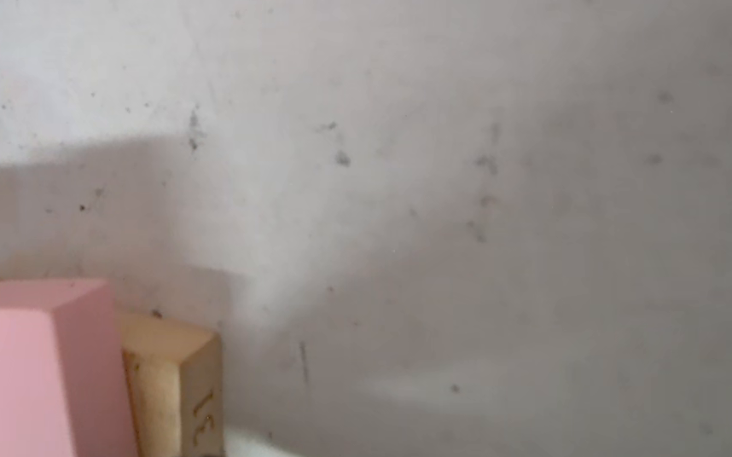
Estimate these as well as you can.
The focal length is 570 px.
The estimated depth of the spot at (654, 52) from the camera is 3.2 in.
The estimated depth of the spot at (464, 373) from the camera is 3.8 in.
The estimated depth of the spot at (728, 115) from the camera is 3.2 in.
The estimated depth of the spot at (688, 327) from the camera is 3.4 in.
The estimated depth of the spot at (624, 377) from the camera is 3.6 in.
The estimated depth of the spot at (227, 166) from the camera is 3.9 in.
